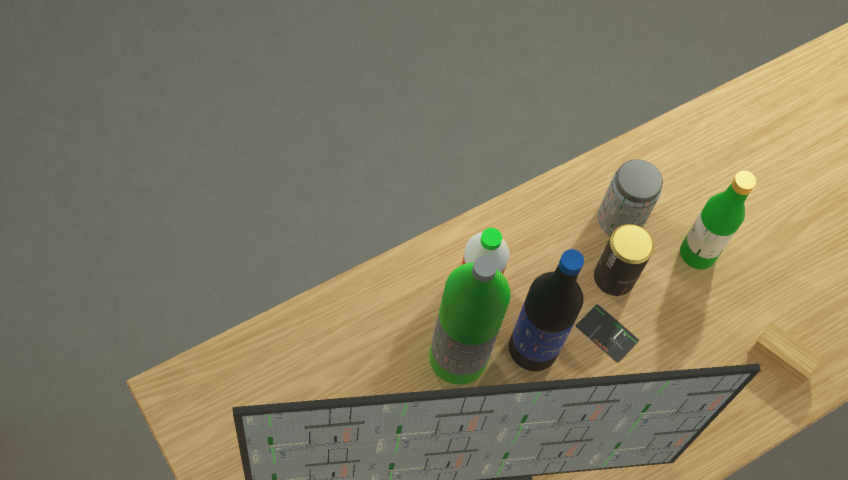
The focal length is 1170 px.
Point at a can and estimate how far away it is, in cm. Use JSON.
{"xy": [623, 259], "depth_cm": 171.2}
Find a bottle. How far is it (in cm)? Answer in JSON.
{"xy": [717, 223], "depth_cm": 172.7}
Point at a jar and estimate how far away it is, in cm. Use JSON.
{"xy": [630, 195], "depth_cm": 175.0}
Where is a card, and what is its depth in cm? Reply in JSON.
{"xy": [607, 333], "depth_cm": 178.6}
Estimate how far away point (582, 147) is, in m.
2.899
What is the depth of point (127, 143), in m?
2.795
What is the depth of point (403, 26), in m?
3.023
